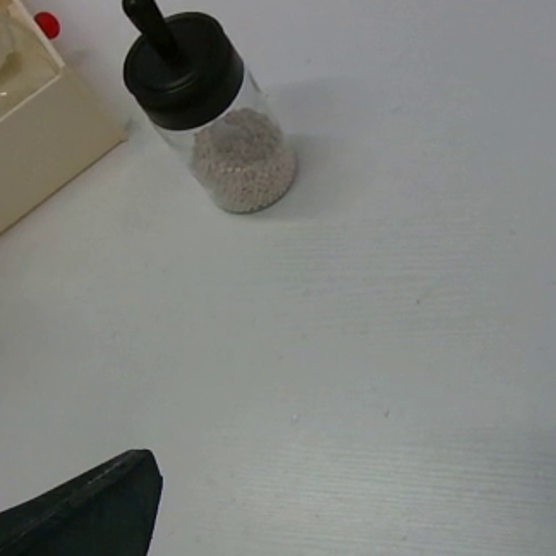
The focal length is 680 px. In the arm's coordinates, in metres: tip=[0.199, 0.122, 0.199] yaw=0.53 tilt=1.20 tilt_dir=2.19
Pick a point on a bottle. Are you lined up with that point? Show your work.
Bottle: pixel (184, 72)
Going straight down, the gripper lands at: (463, 545)
Offset right in the image ≈ -0.120 m
Offset up in the image ≈ 0.231 m
Image right, in the arm's axes = (cos(yaw), sin(yaw)) = (cos(0.53), sin(0.53)) = (0.863, 0.506)
Image up, in the arm's axes = (-sin(yaw), cos(yaw)) = (-0.506, 0.863)
Move = offset right × image right + offset up × image up = -0.120 × (0.863, 0.506) + 0.231 × (-0.506, 0.863) = (-0.220, 0.139) m
Target = tip + move = (0.199, 0.122) + (-0.220, 0.139) = (-0.021, 0.261) m
Length of the move = √((-0.220)² + 0.139²) = 0.260 m
Lined up (within 0.02 m)? 0.260 ≥ 0.02, so no
